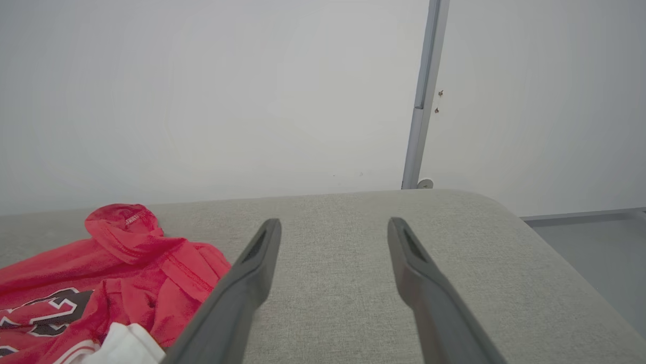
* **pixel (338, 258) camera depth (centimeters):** 30.5
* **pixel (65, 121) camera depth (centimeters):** 50.8
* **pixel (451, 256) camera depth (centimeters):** 31.2
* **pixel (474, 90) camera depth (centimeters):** 61.3
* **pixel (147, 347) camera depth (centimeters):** 17.7
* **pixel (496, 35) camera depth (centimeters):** 56.0
